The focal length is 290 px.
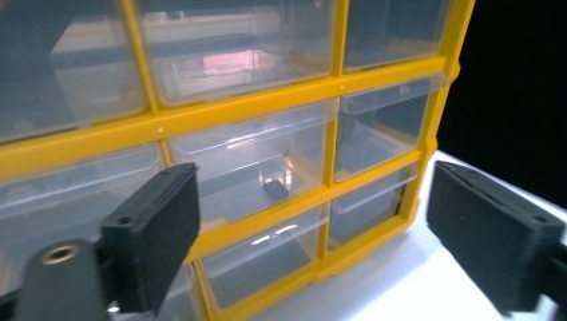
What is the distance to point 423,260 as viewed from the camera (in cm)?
32.9

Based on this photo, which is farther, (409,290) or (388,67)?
(409,290)

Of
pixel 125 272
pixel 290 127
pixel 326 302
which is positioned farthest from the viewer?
pixel 326 302

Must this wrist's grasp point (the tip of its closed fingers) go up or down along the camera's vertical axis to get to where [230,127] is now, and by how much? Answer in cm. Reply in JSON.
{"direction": "up", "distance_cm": 2.6}

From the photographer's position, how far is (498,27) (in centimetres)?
80.7

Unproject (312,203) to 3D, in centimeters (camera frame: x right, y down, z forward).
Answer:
(2.5, 3.7, 24.3)

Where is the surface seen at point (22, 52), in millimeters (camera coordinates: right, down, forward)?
(-105, -43, 116)

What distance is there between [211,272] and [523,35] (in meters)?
0.986

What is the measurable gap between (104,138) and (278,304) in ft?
0.750

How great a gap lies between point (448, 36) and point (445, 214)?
0.718 feet

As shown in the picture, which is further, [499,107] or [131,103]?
[499,107]

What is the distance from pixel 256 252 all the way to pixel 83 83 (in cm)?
15.8

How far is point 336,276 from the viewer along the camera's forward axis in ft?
1.022

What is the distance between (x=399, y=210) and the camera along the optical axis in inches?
13.79

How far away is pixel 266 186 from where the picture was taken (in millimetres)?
218

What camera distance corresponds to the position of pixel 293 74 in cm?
18.8

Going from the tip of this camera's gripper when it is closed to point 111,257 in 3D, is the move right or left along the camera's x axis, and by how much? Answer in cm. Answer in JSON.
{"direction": "left", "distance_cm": 4.8}

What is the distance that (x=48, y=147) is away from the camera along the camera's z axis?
12.8 centimetres

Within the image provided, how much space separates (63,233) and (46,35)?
0.098 metres

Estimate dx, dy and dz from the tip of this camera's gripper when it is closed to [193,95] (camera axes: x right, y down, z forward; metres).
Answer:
(-0.060, -0.042, 0.047)

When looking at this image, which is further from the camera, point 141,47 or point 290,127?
point 290,127

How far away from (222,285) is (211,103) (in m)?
0.157

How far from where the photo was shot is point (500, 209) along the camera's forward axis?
70 millimetres

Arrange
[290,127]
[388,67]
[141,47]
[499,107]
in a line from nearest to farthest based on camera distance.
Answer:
[141,47] → [290,127] → [388,67] → [499,107]

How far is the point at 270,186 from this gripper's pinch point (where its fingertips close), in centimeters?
11.0

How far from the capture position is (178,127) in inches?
6.08

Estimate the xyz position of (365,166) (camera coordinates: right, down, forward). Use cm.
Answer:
(7.8, 0.6, 27.0)
